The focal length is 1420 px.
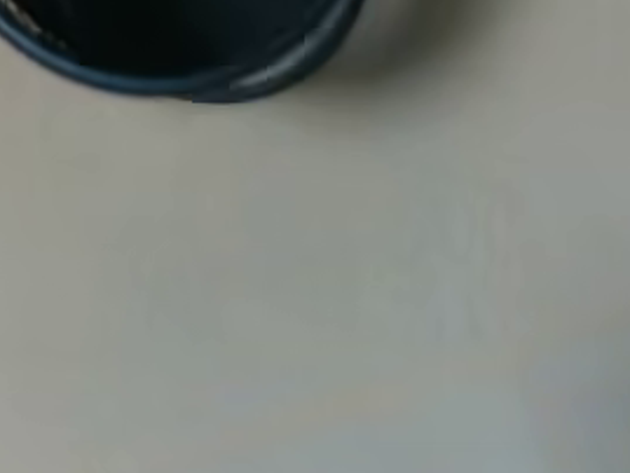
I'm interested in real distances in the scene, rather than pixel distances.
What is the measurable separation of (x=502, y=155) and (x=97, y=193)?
4.31 inches

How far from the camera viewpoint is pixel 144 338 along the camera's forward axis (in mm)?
391

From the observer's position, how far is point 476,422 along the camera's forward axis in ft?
1.271

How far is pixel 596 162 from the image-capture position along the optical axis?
0.380 m

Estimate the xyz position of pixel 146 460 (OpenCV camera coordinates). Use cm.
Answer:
(-4.7, 6.2, 39.4)

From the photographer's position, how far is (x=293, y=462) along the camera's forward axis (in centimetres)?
39.1

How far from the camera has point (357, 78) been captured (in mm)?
382

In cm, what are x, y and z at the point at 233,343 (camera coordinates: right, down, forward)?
(-2.2, 2.9, 39.0)

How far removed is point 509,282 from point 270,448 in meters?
0.080

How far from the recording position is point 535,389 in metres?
0.386

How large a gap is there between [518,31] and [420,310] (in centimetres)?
7.9

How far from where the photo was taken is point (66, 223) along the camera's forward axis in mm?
390

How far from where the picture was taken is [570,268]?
383mm

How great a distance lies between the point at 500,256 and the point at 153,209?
95 millimetres

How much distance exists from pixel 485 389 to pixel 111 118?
12.5 cm

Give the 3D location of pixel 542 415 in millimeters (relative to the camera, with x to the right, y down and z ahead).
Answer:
(62, 49, 386)

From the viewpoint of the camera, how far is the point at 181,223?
1.273 feet

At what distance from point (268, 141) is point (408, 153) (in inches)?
1.49
